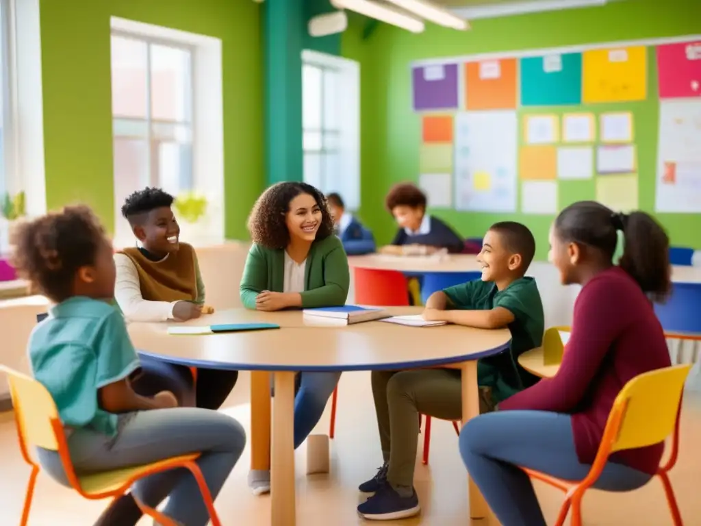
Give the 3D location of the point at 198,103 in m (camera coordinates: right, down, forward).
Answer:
(-1.10, -1.16, 6.08)

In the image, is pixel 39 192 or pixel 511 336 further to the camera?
pixel 39 192

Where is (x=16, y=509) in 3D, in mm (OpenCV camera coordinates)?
(-1152, 852, 2893)

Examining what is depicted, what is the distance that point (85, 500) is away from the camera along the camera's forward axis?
3.00m

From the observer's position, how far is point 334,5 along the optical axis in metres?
6.19

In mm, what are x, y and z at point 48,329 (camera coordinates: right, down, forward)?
(-701, 155, 1943)

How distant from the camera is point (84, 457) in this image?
1.93 meters

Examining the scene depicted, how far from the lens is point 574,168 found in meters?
6.89

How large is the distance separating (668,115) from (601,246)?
191 inches

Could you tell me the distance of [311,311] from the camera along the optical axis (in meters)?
2.92

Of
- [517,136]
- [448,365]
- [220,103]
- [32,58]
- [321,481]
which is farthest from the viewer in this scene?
[517,136]

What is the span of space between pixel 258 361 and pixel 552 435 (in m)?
0.78

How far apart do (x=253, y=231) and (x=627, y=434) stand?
1752 millimetres

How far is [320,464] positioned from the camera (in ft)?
10.7

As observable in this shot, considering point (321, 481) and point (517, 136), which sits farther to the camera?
point (517, 136)

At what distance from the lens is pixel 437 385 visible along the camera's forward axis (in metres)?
2.65

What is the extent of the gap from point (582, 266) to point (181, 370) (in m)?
1.46

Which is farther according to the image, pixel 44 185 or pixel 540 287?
pixel 540 287

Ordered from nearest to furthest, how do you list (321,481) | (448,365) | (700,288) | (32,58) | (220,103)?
(448,365), (321,481), (700,288), (32,58), (220,103)

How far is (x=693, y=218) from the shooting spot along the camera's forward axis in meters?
6.48

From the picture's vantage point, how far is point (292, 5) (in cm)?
620

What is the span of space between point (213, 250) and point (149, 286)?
2530 millimetres

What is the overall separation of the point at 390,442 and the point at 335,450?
673mm
